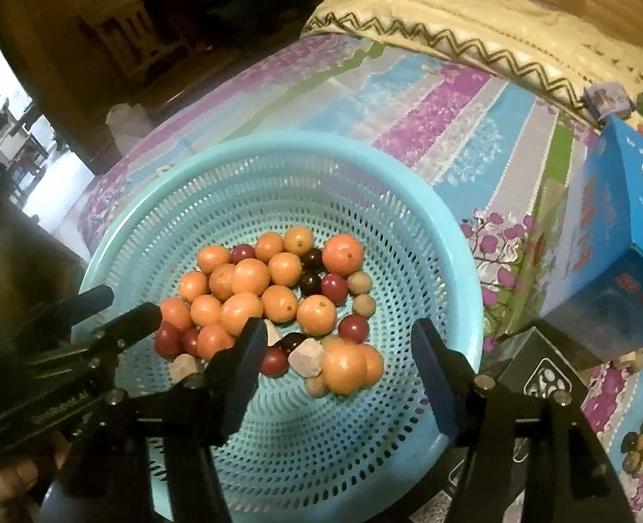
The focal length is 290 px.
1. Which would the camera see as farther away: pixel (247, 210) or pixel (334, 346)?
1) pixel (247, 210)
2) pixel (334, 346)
1) pixel (247, 210)
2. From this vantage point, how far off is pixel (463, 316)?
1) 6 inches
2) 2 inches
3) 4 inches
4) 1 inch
1) 6 inches
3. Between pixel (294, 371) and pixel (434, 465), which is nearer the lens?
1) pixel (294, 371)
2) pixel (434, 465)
2) pixel (434, 465)
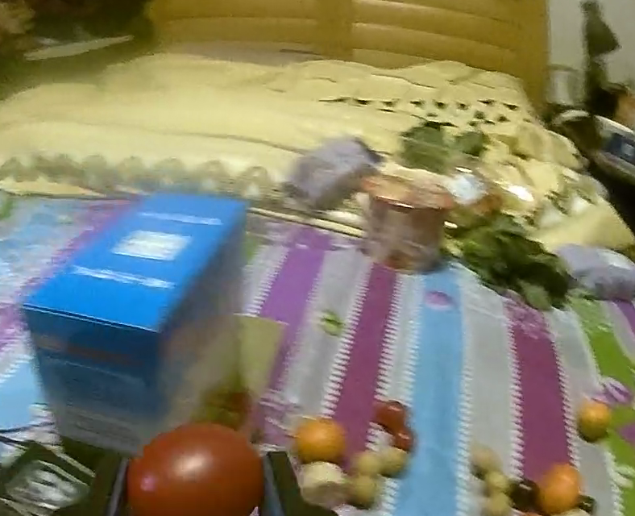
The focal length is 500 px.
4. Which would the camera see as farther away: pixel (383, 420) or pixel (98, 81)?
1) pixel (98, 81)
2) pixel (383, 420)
1) pixel (98, 81)
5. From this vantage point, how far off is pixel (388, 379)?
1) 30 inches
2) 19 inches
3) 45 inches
2) 19 inches
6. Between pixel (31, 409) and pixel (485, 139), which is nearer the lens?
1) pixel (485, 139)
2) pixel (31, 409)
2) pixel (31, 409)
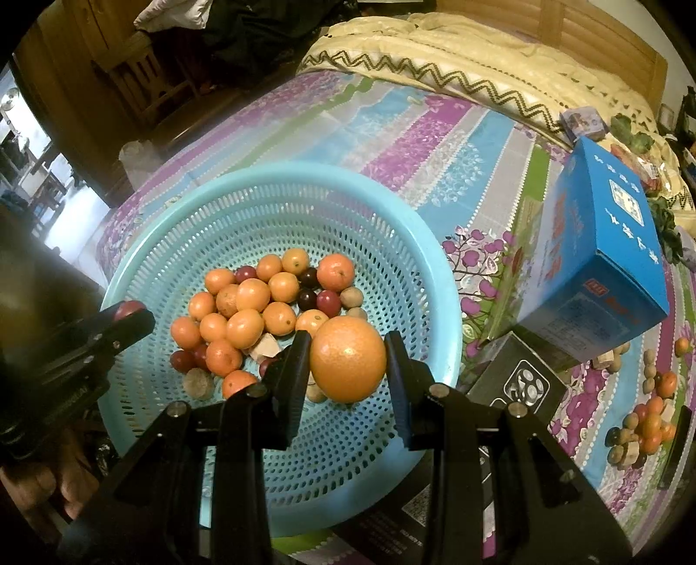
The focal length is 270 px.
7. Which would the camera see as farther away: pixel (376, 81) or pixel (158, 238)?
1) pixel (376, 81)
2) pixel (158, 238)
1) pixel (376, 81)
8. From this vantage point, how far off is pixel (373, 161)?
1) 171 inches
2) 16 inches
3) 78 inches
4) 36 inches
2) 16 inches
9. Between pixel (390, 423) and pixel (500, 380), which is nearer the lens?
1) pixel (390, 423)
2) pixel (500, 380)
2) pixel (500, 380)
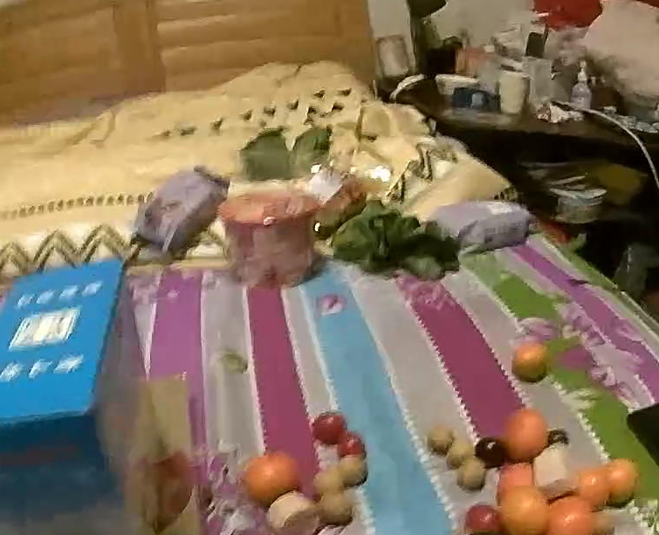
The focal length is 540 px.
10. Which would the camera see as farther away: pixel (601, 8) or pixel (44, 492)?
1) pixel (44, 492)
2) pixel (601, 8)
2) pixel (601, 8)
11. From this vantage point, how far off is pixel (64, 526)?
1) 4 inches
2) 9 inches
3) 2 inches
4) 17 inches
2) 9 inches
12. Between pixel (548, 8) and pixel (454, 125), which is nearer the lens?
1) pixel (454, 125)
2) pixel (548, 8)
1) pixel (454, 125)
